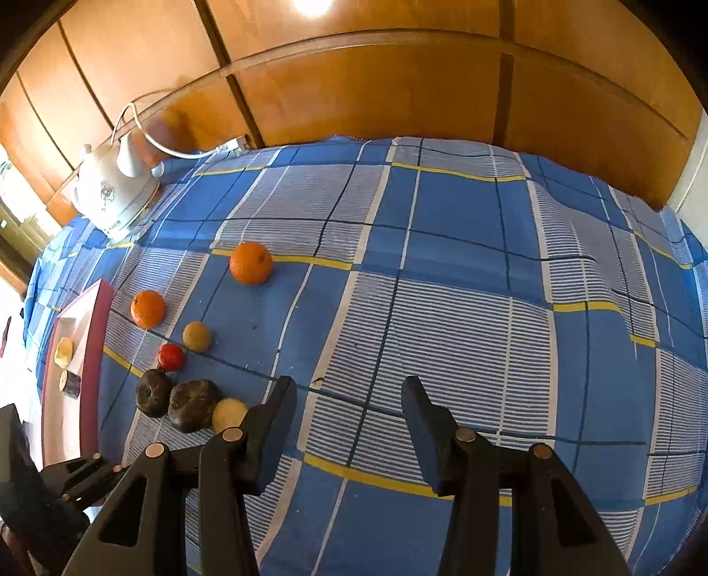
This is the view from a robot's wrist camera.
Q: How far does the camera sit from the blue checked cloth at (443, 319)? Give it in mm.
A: 196
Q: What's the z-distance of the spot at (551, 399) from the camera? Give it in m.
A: 0.148
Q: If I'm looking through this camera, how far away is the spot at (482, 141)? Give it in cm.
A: 29.9
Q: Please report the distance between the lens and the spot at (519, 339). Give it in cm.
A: 17.7
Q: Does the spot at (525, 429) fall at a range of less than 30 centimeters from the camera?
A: yes
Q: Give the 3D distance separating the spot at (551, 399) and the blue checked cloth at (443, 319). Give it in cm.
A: 10.5
